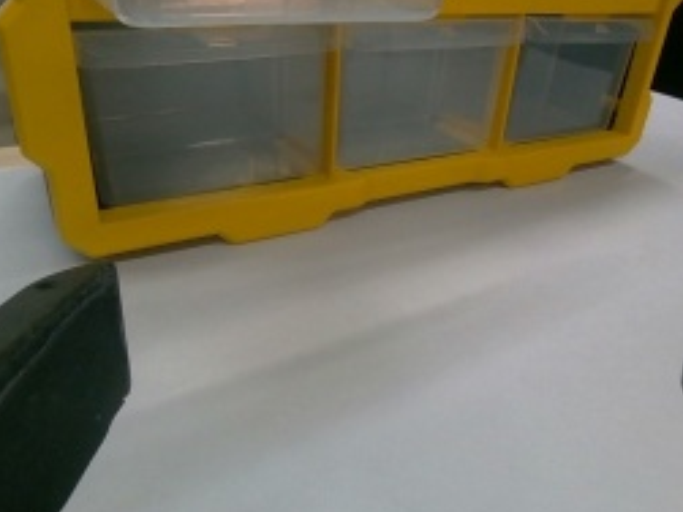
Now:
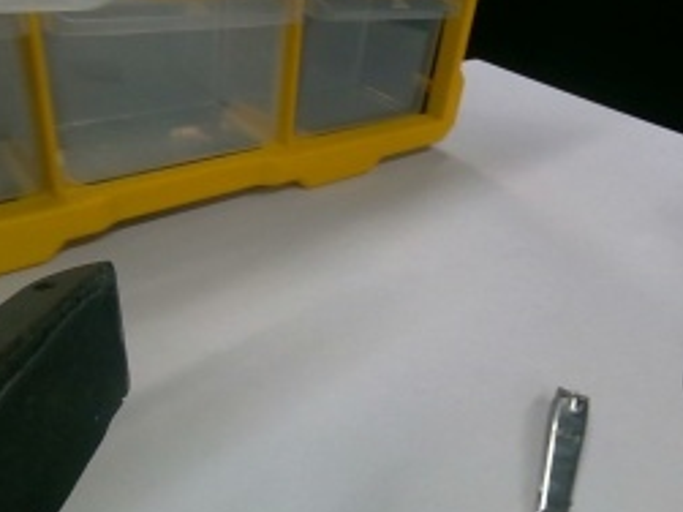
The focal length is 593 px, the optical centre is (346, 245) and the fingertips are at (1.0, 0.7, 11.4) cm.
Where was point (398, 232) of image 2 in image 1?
[596, 225]
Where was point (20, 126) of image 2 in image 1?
[303, 125]
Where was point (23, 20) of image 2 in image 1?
[333, 39]
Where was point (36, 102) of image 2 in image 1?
[326, 102]
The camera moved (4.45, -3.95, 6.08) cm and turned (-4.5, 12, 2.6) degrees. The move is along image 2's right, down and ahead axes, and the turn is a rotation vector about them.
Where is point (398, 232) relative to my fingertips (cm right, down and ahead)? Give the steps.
In image 1: (596, 225)
Lens distortion: small
Without the rotation = (596, 225) rotated by (4.5, -12, -2.6) degrees = (459, 173)
Disparity in x = 459 - 398 = 61 px
Pixels from centre = 459 - 346 = 113 px
Depth = (focal length * move right - pixels from centre * move ahead) / disparity = (593 * 4.45 - 113 * 6.08) / 61 = (2638.85 - 687.04) / 61 = 1951.81 / 61 = 32.0 cm
Right of the camera = (x - centre x) * depth / focal length = (398 - 346) * 32.0 / 593 = 2.8 cm
Down from the camera = (y - centre y) * depth / focal length = (232 - 245) * 32.0 / 593 = -0.7 cm
Offset = (right, down, depth) - fingertips = (2.8, -0.7, 32.0) - (1.0, 0.7, 11.4) = (1.8, -1.4, 20.6) cm
Between the fingers? no
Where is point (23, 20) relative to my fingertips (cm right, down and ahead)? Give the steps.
In image 1: (333, 39)
Lens distortion: small
Without the rotation = (333, 39) rotated by (4.5, -12, -2.6) degrees = (193, -18)
Disparity in x = 193 - 23 = 170 px
Pixels from centre = 193 - 346 = -153 px
Depth = (focal length * move right - pixels from centre * move ahead) / disparity = (593 * 4.45 - (-153) * 6.08) / 170 = (2638.85 - (-930.24)) / 170 = 3569.09 / 170 = 21.0 cm
Right of the camera: about -11.6 cm
Down from the camera: about -8.1 cm
Offset = (right, down, depth) - fingertips = (-11.6, -8.1, 21.0) - (1.0, 0.7, 11.4) = (-12.6, -8.8, 9.6) cm
Between the fingers? no
